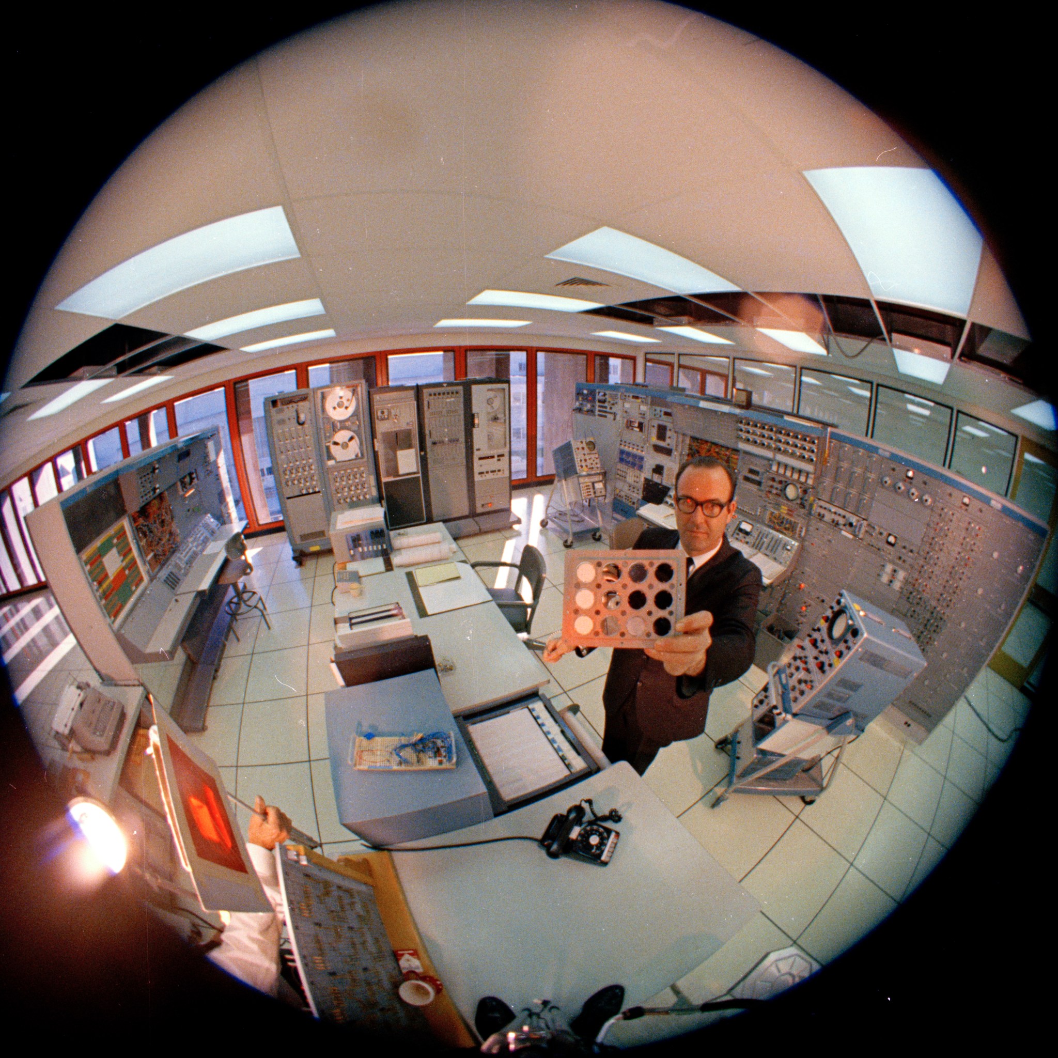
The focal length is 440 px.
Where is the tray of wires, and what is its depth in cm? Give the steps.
Location: (404, 751)
Edges: (353, 752), (455, 749)
Size in the image = sqrt((455 - 353)**2 + (752 - 749)**2) = 102 px
Real size ~ 27.0 cm
Depth = focal length * real size / size in the image = 440 * 27.0 / 102 = 116.5 cm
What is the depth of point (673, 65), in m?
0.58
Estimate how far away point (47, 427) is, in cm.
75.2
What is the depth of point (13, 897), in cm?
66.9
